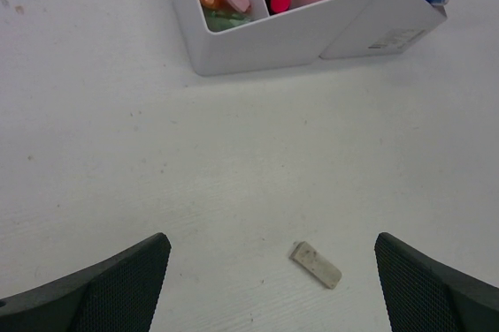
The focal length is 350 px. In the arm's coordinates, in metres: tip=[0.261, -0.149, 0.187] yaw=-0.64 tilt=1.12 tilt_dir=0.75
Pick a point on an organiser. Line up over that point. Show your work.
Organiser: pixel (335, 20)
Where the gripper would land: (201, 270)
Gap right in the picture: about 0.094 m
Gap up in the picture: about 0.224 m
Picture right, in the arm's axes = (cos(yaw), sin(yaw)) = (cos(-0.64), sin(-0.64)) = (0.802, -0.597)
Picture up, in the arm's axes = (-sin(yaw), cos(yaw)) = (0.597, 0.802)
Move = gap right * picture right + gap up * picture up = 0.094 * (0.802, -0.597) + 0.224 * (0.597, 0.802) = (0.209, 0.124) m
Target = tip + move = (0.261, -0.149) + (0.209, 0.124) = (0.470, -0.025) m
Length of the move = sqrt(0.209^2 + 0.124^2) = 0.243 m
Already lined up (within 0.02 m)? 0.243 >= 0.02, so no
